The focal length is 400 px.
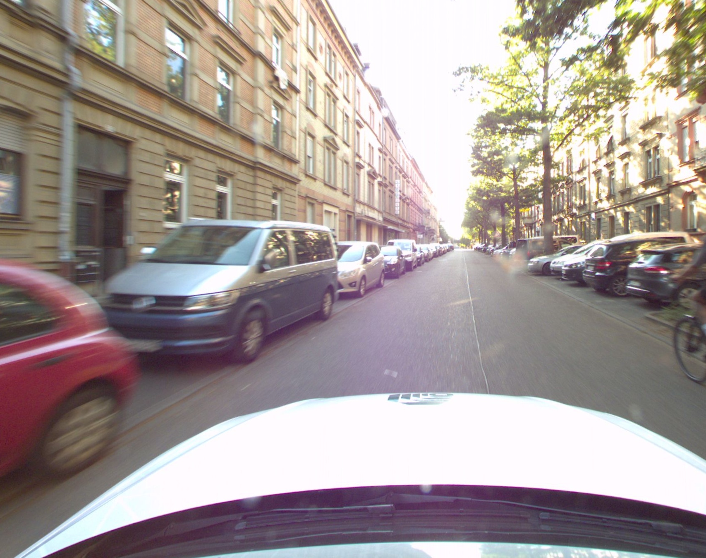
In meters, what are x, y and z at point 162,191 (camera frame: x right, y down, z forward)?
(-5.16, -2.44, 11.94)

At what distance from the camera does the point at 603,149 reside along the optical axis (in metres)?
29.4

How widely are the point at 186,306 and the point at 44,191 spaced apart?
226 inches

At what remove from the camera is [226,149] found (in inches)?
573

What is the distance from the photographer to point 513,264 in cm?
2687

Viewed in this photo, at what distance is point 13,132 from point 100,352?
7548 millimetres

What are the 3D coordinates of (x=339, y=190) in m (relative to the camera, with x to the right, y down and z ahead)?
(-0.72, -5.99, 27.29)

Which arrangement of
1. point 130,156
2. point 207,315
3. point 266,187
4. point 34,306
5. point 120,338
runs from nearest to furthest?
point 34,306 < point 120,338 < point 207,315 < point 130,156 < point 266,187

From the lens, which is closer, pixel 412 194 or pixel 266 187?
pixel 266 187

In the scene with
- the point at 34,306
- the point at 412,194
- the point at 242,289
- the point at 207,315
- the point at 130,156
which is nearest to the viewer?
the point at 34,306

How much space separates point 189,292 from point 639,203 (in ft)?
92.3

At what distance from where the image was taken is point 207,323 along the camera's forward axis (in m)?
5.11

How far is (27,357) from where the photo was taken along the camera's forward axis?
9.38ft

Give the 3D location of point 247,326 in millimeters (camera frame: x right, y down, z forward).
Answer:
(-1298, 579, 5563)

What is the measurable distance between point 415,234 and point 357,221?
38.5 metres

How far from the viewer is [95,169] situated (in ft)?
37.2

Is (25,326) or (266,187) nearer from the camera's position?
(25,326)

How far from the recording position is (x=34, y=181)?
871 cm

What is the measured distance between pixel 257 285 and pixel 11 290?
298 centimetres

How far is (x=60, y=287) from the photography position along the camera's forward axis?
10.6 feet

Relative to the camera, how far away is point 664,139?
19855 millimetres

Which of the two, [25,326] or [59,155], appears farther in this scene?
[59,155]

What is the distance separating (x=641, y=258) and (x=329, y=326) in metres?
7.29
